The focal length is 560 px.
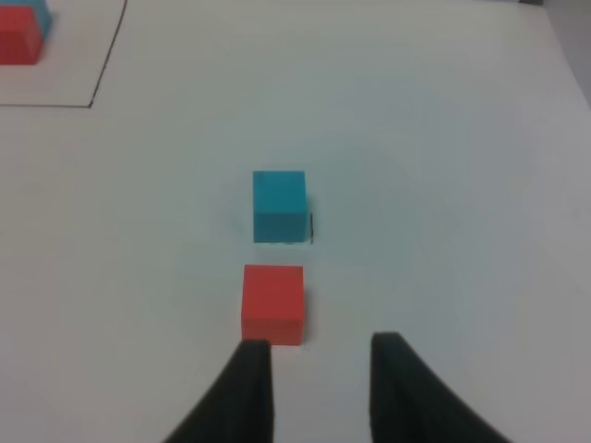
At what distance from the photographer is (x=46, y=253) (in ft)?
1.379

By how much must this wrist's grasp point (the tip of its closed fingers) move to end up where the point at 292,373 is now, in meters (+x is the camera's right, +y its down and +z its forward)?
(-0.006, 0.070, 0.254)

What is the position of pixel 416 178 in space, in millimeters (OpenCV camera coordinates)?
(104, -38, 493)

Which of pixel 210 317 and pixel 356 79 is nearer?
pixel 210 317

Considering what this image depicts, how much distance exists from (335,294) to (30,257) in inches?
8.92

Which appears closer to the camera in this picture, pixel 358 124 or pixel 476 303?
pixel 476 303

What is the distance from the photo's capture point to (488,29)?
25.43 inches

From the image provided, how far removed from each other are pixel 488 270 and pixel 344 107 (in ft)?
0.695

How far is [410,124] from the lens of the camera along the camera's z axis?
53.7 centimetres

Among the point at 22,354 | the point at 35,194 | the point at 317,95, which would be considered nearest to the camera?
the point at 22,354

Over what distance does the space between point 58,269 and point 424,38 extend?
0.449m

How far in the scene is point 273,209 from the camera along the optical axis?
41.4cm

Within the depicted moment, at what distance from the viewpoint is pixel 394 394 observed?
94 millimetres

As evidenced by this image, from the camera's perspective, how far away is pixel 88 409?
35.1 cm

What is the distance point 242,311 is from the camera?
1.192ft

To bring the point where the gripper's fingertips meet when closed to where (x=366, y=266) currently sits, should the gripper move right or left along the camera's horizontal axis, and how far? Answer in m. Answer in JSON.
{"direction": "right", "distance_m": 0.050}

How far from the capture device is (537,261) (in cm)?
44.3

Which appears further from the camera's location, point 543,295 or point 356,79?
point 356,79

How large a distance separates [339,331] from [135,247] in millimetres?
167

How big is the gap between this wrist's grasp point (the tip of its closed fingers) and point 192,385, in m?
0.266

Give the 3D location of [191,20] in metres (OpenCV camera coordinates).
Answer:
(-0.115, -0.220, 0.618)

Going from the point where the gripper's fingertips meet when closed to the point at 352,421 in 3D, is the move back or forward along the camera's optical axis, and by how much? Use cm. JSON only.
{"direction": "forward", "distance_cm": 23.6}

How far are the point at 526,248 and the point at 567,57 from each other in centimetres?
28.5

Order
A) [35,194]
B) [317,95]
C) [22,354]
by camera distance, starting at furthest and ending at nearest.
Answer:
[317,95]
[35,194]
[22,354]

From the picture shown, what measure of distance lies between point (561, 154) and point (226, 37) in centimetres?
35.6

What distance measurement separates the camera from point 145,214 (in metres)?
0.450

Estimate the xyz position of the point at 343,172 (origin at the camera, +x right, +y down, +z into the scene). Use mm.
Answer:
(41, -44, 493)
